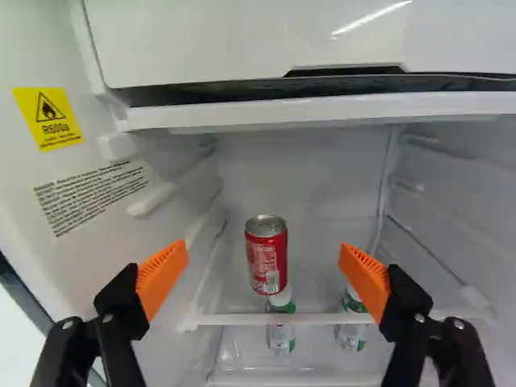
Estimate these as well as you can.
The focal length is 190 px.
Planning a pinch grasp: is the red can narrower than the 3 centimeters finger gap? No
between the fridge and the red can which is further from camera The red can is the more distant one.
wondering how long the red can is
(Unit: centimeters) Somewhere around 11.2 centimeters.
